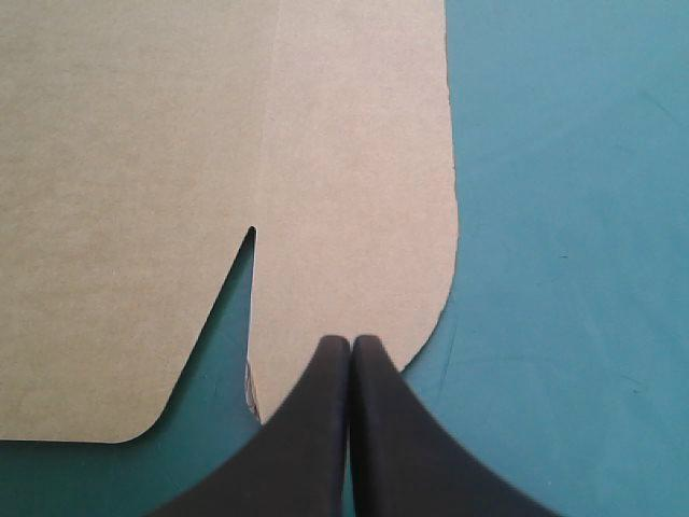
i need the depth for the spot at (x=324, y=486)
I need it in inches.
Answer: Around 2.6 in.
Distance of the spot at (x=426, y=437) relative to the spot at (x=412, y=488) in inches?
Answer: Around 0.6 in.
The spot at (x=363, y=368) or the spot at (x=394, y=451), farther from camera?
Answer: The spot at (x=363, y=368).
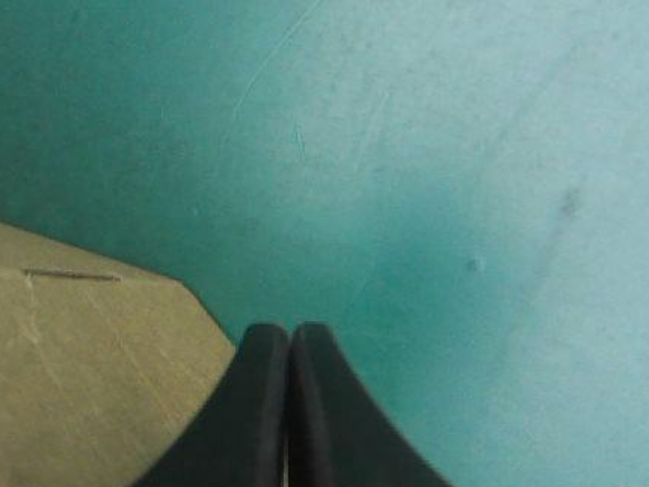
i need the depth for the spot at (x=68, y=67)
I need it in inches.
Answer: Around 10.8 in.
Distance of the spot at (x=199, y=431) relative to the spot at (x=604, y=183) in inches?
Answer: Around 8.0 in.
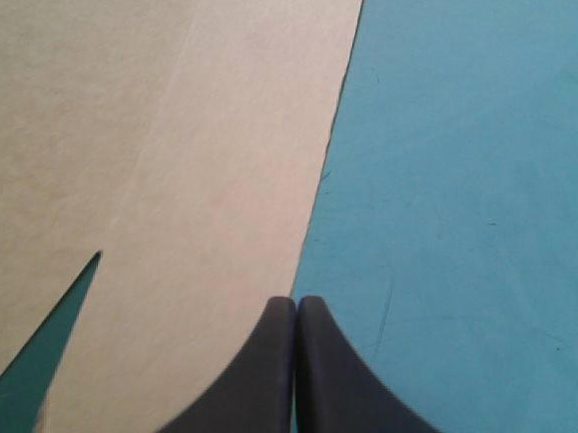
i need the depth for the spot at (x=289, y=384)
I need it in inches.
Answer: Around 3.4 in.
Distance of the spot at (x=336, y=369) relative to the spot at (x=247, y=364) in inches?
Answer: Around 0.6 in.
